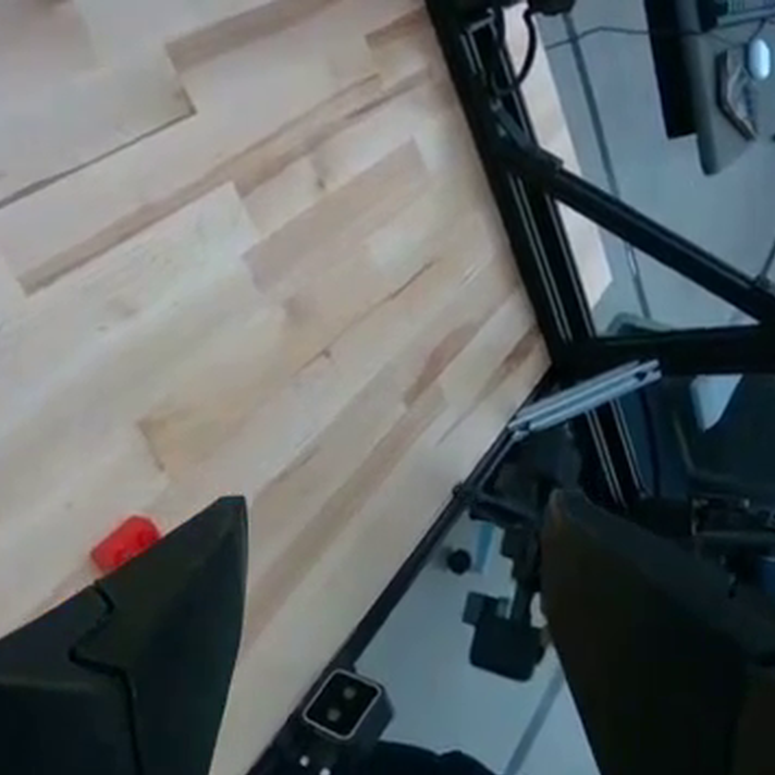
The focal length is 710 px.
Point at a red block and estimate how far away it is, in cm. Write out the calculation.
Pixel: (131, 532)
Edges: (93, 562), (153, 522)
Apparent size = √((153 - 93)² + (562 - 522)²) = 72 px
Actual size ≈ 3.7 cm
Distance = focal length × actual size / apparent size = 710 × 3.7 / 72 = 36.5 cm
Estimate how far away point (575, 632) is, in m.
0.091
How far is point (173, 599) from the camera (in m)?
0.071
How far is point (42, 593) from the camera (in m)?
0.360
